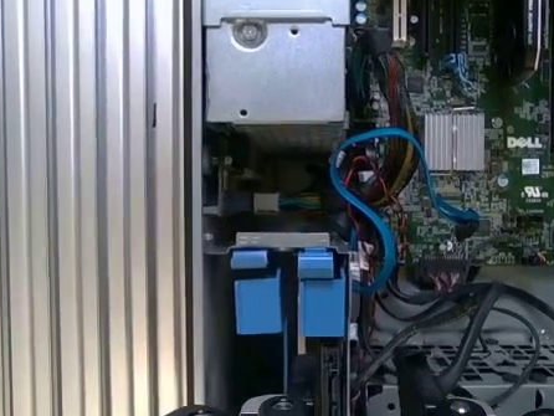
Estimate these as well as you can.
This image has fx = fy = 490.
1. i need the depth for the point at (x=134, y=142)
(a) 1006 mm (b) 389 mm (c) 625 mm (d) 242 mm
(b)
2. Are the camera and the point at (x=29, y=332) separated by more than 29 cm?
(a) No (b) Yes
(b)
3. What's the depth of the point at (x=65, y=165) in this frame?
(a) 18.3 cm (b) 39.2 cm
(b)
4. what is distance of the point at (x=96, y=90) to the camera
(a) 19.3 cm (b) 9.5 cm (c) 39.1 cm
(c)
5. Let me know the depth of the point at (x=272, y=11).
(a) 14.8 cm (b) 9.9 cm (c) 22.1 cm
(c)
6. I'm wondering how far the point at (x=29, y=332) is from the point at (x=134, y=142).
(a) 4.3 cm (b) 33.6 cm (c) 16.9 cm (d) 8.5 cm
(c)
